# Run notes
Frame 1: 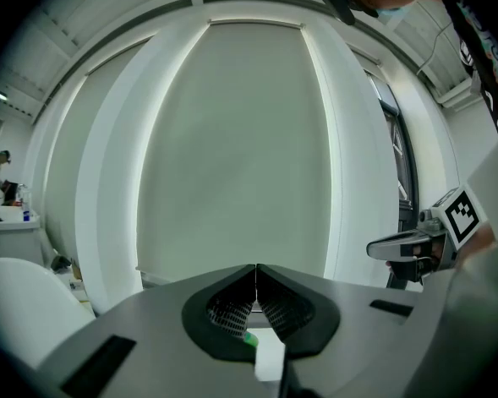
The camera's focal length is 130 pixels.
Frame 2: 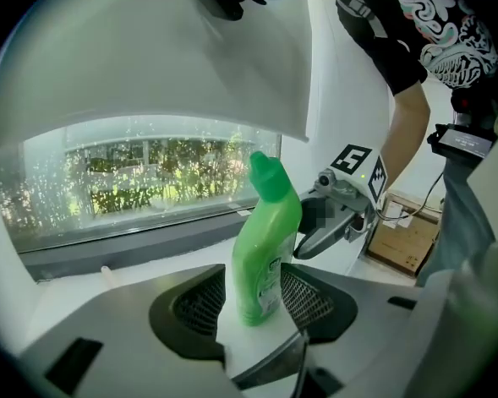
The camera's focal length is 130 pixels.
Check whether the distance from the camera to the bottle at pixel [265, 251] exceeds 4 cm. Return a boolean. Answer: true
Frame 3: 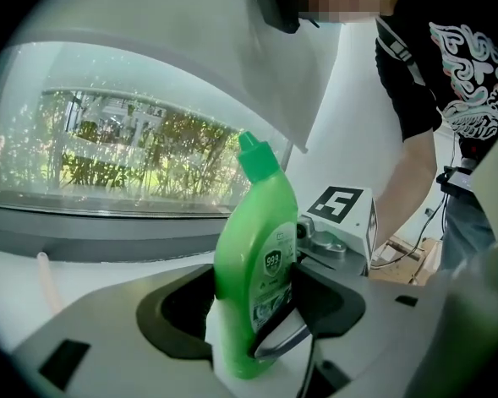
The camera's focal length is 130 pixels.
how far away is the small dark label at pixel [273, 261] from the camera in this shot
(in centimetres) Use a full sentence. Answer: Along the camera's viewing axis, the small dark label at pixel [273, 261] is 6.7 cm out.
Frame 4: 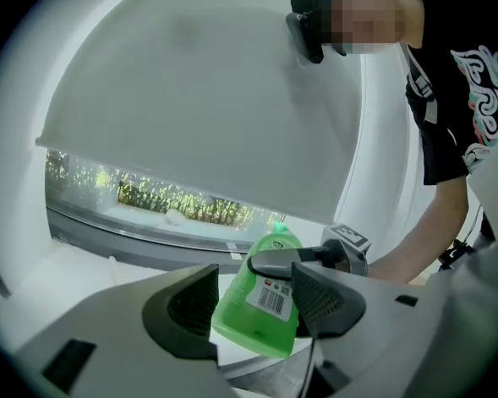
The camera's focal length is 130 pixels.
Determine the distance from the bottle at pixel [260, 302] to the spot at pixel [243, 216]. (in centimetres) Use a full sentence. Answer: Taking depth into account, the bottle at pixel [260, 302] and the spot at pixel [243, 216] are 44.3 cm apart.
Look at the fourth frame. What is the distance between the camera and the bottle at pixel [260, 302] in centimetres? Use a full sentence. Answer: Looking through the camera, the bottle at pixel [260, 302] is about 10.6 cm away.
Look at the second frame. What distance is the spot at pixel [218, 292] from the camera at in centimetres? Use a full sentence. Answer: In camera coordinates, the spot at pixel [218, 292] has a depth of 7.8 cm.
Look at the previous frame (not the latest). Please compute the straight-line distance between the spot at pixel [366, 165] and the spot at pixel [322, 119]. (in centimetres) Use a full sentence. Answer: The spot at pixel [366, 165] and the spot at pixel [322, 119] sit about 24.6 cm from each other.
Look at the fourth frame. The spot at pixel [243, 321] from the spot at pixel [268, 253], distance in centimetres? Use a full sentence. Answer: Going straight from the spot at pixel [243, 321] to the spot at pixel [268, 253] covers 7.9 cm.
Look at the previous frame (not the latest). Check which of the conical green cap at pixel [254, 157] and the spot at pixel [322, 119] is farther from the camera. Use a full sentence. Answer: Measured from the camera, the farther of the conical green cap at pixel [254, 157] and the spot at pixel [322, 119] is the spot at pixel [322, 119].
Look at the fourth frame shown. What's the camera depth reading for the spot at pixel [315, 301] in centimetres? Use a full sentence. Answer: The depth of the spot at pixel [315, 301] is 5.8 cm.
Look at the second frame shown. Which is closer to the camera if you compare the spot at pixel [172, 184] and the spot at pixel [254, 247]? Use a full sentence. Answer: Between the spot at pixel [172, 184] and the spot at pixel [254, 247], the one more in the foreground is the spot at pixel [254, 247].
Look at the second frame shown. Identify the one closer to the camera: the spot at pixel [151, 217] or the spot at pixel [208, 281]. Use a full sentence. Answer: From the camera's viewpoint, the closer of the spot at pixel [151, 217] and the spot at pixel [208, 281] is the spot at pixel [208, 281].
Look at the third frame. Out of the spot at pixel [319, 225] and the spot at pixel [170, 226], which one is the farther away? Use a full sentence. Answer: Depth comparison of the spot at pixel [319, 225] and the spot at pixel [170, 226]: the farther is the spot at pixel [170, 226].
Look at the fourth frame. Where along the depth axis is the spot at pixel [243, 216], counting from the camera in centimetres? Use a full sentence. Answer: The camera is separated from the spot at pixel [243, 216] by 54.7 cm.
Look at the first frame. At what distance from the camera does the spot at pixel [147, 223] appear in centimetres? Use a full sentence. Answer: By my estimate, the spot at pixel [147, 223] is 45.6 cm from the camera.
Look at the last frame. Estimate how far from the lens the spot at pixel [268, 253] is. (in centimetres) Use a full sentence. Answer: By my estimate, the spot at pixel [268, 253] is 14.6 cm from the camera.
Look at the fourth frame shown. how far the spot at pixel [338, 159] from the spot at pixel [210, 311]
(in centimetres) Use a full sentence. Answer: The distance of the spot at pixel [338, 159] from the spot at pixel [210, 311] is about 61.4 cm.
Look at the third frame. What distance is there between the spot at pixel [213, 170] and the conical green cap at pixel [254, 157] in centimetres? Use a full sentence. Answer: The real-world distance between the spot at pixel [213, 170] and the conical green cap at pixel [254, 157] is approximately 35.5 cm.
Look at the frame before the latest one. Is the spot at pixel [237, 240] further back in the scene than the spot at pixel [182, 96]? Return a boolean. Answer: false
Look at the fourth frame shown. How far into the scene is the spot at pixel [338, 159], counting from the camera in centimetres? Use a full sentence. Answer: The z-distance from the camera to the spot at pixel [338, 159] is 45.9 cm.
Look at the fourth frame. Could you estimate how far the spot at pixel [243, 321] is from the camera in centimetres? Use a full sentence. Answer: The spot at pixel [243, 321] lies at roughly 9.0 cm from the camera.
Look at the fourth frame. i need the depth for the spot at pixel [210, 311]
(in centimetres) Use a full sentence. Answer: The spot at pixel [210, 311] sits 6.7 cm from the camera.
